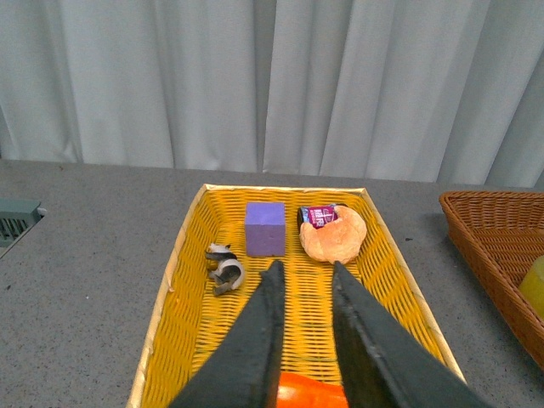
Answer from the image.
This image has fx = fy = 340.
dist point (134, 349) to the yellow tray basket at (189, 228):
6.4in
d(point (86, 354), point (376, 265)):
14.4in
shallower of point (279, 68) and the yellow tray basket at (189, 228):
the yellow tray basket at (189, 228)
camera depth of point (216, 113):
26.3in
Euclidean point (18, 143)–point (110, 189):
10.1in
